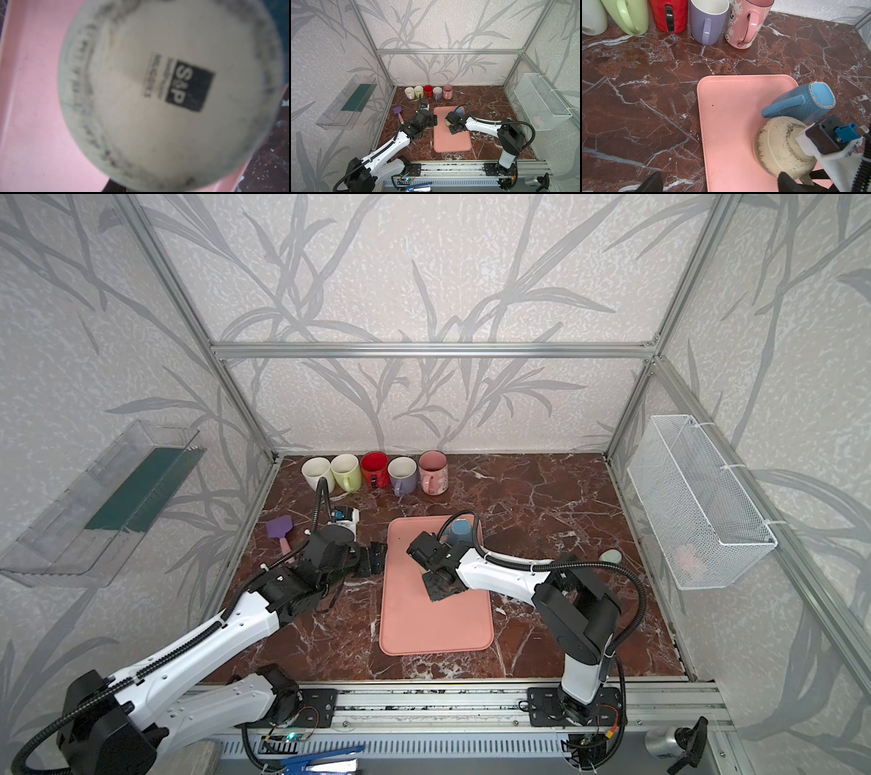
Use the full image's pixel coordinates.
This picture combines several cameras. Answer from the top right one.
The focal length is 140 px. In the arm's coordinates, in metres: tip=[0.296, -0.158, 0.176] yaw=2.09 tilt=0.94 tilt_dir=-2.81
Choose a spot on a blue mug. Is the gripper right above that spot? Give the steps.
Blue mug: at (807, 102)
Spot straight below the gripper: (697, 176)
Gap right in the image ≈ 0.170 m
Gap up in the image ≈ 0.107 m
Image right, in the arm's axes = (cos(yaw), sin(yaw)) = (cos(2.09), sin(2.09)) = (-0.496, 0.868)
Image up, in the arm's axes = (-sin(yaw), cos(yaw)) = (-0.868, -0.496)
Move = gap right · image right + gap up · image up = 0.170 · (-0.496, 0.868) + 0.107 · (-0.868, -0.496) = (-0.177, 0.094) m
Target = tip + move = (0.296, -0.158) + (-0.177, 0.094) = (0.119, -0.064) m
Distance to move = √((-0.177)² + 0.094²) = 0.200 m
Lined up (within 0.02 m)? 0.200 ≥ 0.02, so no
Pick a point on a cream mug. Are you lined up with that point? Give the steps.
Cream mug: at (780, 146)
Spot straight below the gripper: (697, 176)
Gap right in the image ≈ 0.114 m
Gap up in the image ≈ 0.038 m
Image right, in the arm's axes = (cos(yaw), sin(yaw)) = (cos(2.09), sin(2.09)) = (-0.496, 0.868)
Image up, in the arm's axes = (-sin(yaw), cos(yaw)) = (-0.868, -0.496)
Move = gap right · image right + gap up · image up = 0.114 · (-0.496, 0.868) + 0.038 · (-0.868, -0.496) = (-0.090, 0.080) m
Target = tip + move = (0.296, -0.158) + (-0.090, 0.080) = (0.206, -0.078) m
Distance to move = √((-0.090)² + 0.080²) = 0.120 m
Lined up (within 0.02 m)? 0.120 ≥ 0.02, so no
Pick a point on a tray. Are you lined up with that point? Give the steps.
Tray: at (727, 112)
Spot straight below the gripper: (697, 176)
Gap right in the image ≈ 0.056 m
Gap up in the image ≈ 0.116 m
Image right, in the arm's axes = (cos(yaw), sin(yaw)) = (cos(2.09), sin(2.09)) = (-0.496, 0.868)
Image up, in the arm's axes = (-sin(yaw), cos(yaw)) = (-0.868, -0.496)
Move = gap right · image right + gap up · image up = 0.056 · (-0.496, 0.868) + 0.116 · (-0.868, -0.496) = (-0.128, -0.009) m
Target = tip + move = (0.296, -0.158) + (-0.128, -0.009) = (0.168, -0.167) m
Distance to move = √((-0.128)² + (-0.009)²) = 0.128 m
Lined up (within 0.02 m)? 0.128 ≥ 0.02, so no
